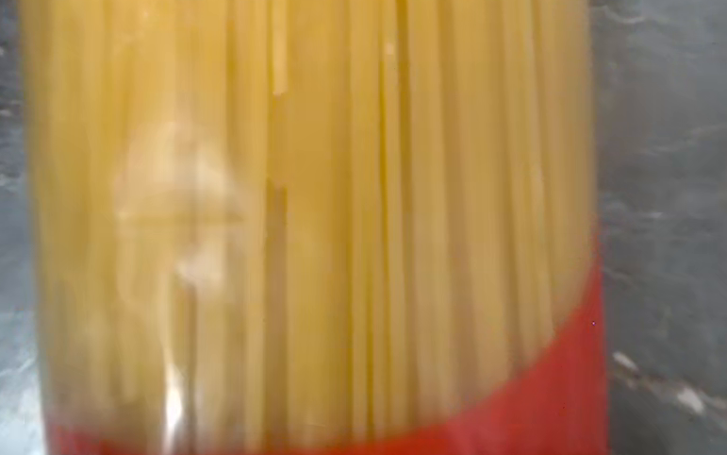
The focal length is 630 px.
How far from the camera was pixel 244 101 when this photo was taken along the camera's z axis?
0.070 m

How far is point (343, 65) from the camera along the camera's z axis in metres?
0.071

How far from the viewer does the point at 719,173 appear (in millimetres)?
101

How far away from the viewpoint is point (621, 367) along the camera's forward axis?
104 millimetres

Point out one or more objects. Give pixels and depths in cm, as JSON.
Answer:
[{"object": "red-ended spaghetti bag", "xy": [313, 70], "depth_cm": 7.0}]

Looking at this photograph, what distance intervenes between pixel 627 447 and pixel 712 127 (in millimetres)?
50

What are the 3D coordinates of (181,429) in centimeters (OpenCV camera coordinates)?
(-2.0, 2.0, 7.4)

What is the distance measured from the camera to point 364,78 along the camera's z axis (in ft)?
0.233

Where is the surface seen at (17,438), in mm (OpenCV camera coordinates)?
(-57, 32, 111)

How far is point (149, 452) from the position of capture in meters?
0.075

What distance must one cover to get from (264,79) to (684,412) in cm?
8.3

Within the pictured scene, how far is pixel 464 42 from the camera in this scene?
7.3 cm

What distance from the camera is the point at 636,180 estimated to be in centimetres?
10.2
